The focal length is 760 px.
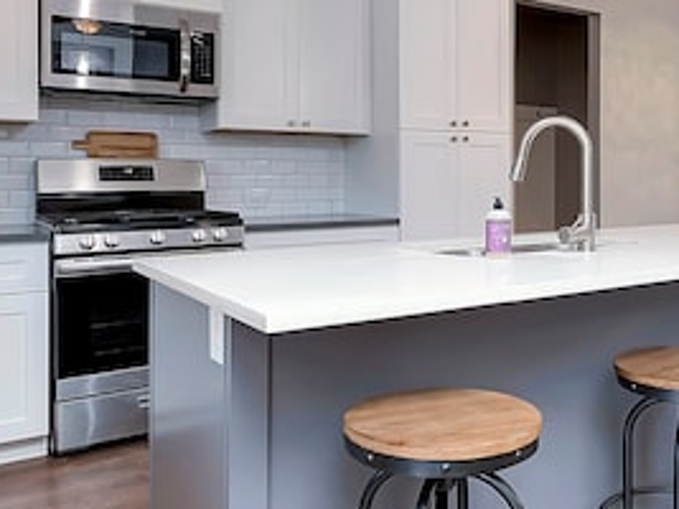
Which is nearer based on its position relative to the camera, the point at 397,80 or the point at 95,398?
the point at 95,398

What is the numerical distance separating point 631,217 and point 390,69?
2.80 metres

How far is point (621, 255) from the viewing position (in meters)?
2.03

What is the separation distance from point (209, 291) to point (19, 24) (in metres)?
2.39

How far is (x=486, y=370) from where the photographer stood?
6.34 feet

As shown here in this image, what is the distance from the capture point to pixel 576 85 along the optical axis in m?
7.15

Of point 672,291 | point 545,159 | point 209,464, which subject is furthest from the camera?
point 545,159

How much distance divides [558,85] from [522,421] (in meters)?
6.69

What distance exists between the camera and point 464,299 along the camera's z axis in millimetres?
1428

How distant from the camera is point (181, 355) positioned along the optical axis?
1.90 meters

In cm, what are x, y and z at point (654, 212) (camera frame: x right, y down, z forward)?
(261, -35, 597)

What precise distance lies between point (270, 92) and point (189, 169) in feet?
1.85

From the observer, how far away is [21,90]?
340cm

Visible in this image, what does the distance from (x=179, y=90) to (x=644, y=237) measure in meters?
2.24

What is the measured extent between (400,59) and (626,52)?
8.60 ft

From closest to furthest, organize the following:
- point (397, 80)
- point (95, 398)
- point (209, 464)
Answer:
point (209, 464) → point (95, 398) → point (397, 80)

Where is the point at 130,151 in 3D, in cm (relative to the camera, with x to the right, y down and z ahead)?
(-99, -52, 388)

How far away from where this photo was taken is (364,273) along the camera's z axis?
172 centimetres

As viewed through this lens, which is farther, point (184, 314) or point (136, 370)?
point (136, 370)

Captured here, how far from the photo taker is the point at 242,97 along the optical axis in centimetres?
392

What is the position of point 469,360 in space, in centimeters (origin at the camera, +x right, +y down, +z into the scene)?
(33, 26, 190)

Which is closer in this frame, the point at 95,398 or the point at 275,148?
the point at 95,398

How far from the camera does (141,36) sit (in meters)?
3.55
